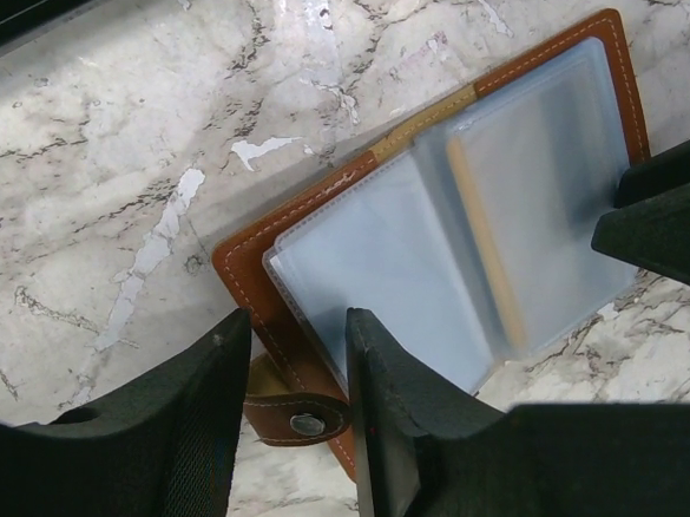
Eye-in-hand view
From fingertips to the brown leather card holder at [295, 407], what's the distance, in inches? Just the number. 1.0
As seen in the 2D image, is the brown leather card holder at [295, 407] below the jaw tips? yes
